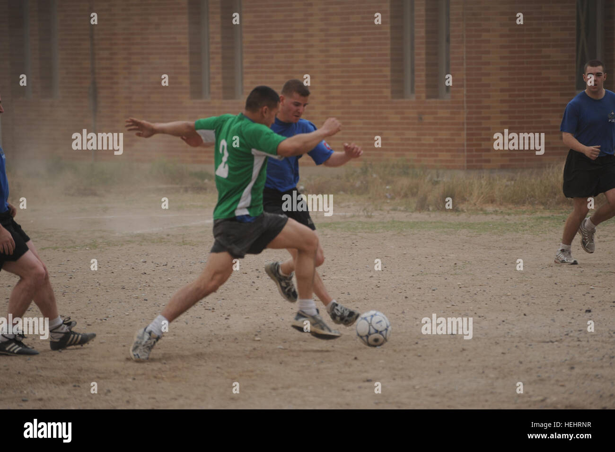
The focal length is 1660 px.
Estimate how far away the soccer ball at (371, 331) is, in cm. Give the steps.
Edge pixels: (373, 310), (373, 347)
Real span ≈ 28.1 cm
Span in the image = 347 − 310 = 37 px
Distance = focal length × real span / span in the image = 1660 × 28.1 / 37 = 1260.7 cm
